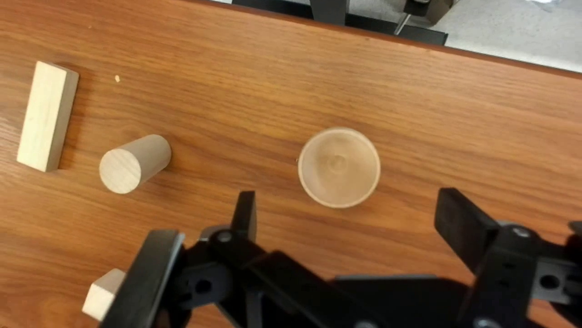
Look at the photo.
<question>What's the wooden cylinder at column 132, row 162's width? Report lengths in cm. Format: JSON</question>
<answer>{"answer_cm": 3.0}</answer>
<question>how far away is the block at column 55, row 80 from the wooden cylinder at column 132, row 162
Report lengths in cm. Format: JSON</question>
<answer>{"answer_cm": 12.5}</answer>
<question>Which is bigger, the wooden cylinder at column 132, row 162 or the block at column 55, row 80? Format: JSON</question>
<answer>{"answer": "block"}</answer>
